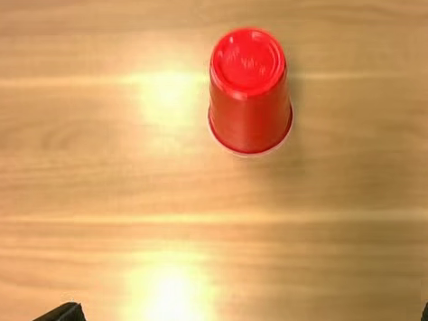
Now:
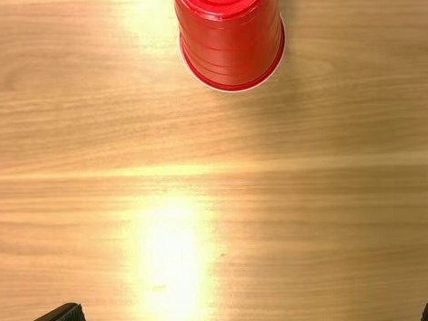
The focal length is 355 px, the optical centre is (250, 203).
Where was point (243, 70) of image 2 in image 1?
[259, 139]
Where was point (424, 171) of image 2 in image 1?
[412, 227]
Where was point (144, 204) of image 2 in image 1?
[166, 247]
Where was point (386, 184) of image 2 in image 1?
[380, 237]
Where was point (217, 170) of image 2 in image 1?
[232, 220]
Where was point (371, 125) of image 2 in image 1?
[365, 186]
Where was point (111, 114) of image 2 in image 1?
[146, 170]
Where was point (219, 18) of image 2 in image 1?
[244, 96]
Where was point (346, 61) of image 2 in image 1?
[342, 134]
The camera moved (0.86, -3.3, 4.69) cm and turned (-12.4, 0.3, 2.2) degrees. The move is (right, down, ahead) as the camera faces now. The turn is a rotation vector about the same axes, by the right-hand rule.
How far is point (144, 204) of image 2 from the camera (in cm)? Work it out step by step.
Same point in image 1: (166, 247)
Lens distortion: small
With the camera's turn undone = (166, 247) rotated by (12.4, -0.3, -2.2) degrees = (165, 173)
Disparity in y = 173 − 204 = -31 px
Pixels from centre = 173 − 203 = -30 px
Depth = (focal length × move down − pixels from centre × move ahead) ÷ disparity = (355 × (-3.3) − (-30) × 4.69) ÷ (-31) = (-1171.5 − (-140.7)) ÷ (-31) = -1030.8 ÷ (-31) = 33.3 cm
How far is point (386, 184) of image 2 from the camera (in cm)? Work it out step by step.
Same point in image 1: (380, 237)
Lens distortion: small
With the camera's turn undone = (380, 237) rotated by (12.4, -0.3, -2.2) degrees = (378, 155)
Disparity in y = 155 − 184 = -29 px
Pixels from centre = 155 − 203 = -48 px
Depth = (focal length × move down − pixels from centre × move ahead) ÷ disparity = (355 × (-3.3) − (-48) × 4.69) ÷ (-29) = (-1171.5 − (-225.12)) ÷ (-29) = -946.38 ÷ (-29) = 32.6 cm
